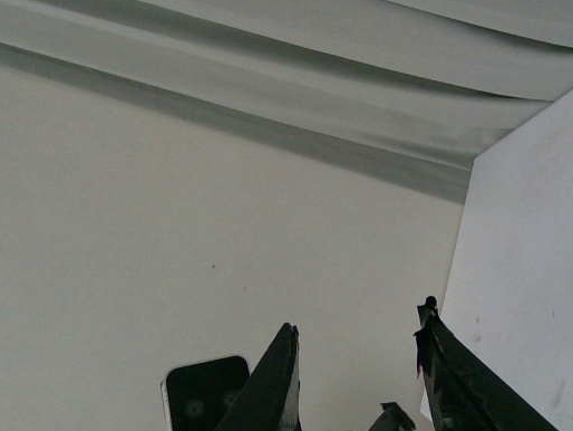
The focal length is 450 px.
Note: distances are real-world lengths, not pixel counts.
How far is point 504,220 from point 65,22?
687mm

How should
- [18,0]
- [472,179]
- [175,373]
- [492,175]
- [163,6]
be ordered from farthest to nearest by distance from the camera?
[472,179], [492,175], [18,0], [163,6], [175,373]

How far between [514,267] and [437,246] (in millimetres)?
236

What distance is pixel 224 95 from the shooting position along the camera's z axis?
0.768 metres

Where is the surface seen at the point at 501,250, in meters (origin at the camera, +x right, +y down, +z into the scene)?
(0.308, 0.050, 0.622)

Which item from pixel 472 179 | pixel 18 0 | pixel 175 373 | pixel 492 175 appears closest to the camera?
pixel 175 373

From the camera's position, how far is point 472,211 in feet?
2.498

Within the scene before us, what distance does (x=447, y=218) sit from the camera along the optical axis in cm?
81.5

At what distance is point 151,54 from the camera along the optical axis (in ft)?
2.205

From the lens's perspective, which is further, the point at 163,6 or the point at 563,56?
the point at 163,6

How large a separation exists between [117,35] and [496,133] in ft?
1.927

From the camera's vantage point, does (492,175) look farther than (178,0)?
Yes

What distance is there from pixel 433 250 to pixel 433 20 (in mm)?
456

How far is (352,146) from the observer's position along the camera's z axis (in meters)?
0.828

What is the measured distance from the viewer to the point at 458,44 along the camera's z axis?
0.488m

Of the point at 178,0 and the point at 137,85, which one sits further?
the point at 137,85

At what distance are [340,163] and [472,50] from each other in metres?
0.357

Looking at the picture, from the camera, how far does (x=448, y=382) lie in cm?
7.9

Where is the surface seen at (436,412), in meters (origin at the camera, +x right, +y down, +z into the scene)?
(0.030, 0.040, 0.087)

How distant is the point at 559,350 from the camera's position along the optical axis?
443 mm

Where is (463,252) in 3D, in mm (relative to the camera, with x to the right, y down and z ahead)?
(307, 65, 755)

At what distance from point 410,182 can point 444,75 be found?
0.958 ft

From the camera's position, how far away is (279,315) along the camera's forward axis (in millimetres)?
799
